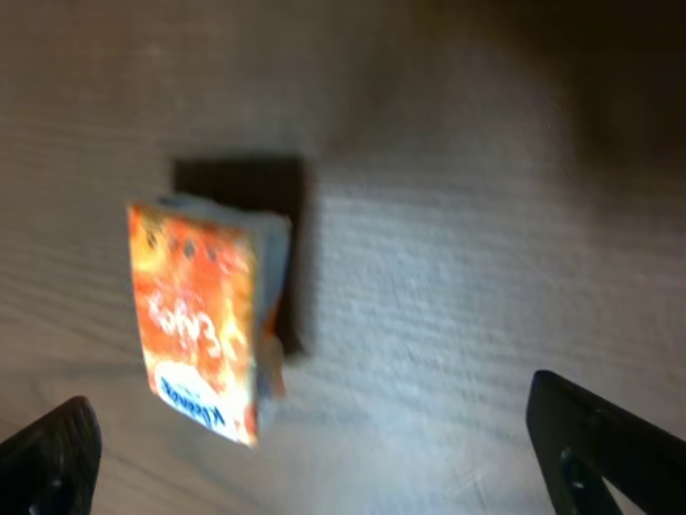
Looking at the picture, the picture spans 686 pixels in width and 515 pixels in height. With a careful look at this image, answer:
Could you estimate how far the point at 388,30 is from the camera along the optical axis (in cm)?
12.6

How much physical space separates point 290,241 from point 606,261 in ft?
0.303

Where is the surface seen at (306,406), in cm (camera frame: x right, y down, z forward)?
(-1.5, 5.8, 18.1)

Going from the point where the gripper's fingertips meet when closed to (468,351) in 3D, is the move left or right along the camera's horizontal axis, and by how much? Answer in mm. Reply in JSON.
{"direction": "right", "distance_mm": 49}

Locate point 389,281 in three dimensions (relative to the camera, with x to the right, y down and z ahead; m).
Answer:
(0.014, 0.008, 0.152)

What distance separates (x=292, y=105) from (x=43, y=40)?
98mm

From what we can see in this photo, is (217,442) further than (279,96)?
Yes

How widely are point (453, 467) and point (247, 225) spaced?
116 mm

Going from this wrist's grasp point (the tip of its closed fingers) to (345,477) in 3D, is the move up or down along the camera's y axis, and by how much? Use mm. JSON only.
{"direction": "down", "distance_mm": 54}

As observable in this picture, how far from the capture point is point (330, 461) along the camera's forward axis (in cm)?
18.8

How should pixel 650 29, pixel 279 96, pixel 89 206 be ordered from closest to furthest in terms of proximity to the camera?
pixel 650 29, pixel 279 96, pixel 89 206

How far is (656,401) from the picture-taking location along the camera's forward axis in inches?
5.61

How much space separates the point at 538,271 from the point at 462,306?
0.079ft

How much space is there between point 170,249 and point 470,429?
117 millimetres

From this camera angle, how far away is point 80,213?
17.8cm

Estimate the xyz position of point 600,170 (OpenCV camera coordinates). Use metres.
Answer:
(0.066, -0.022, 0.125)

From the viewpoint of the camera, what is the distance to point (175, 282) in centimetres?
13.4

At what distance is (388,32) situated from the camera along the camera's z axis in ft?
0.413

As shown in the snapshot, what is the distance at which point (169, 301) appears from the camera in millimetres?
138

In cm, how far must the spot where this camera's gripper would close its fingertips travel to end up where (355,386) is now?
7.9

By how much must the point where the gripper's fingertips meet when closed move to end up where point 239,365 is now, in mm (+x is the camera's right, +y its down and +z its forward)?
(-21, -3, 40)

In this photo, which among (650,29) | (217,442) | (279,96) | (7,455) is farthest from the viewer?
(217,442)

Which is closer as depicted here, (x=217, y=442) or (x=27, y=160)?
(x=27, y=160)

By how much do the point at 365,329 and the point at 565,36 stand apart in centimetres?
10.1

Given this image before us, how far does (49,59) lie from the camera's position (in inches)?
6.16

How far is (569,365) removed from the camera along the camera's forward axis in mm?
146

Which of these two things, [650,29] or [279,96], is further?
[279,96]
